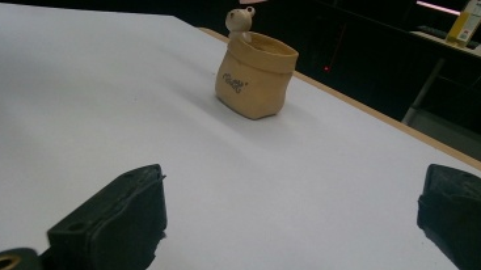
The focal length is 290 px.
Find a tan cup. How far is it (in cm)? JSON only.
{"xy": [257, 66], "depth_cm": 28.9}
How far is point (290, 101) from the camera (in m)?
0.400
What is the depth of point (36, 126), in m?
0.222
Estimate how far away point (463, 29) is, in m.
1.083
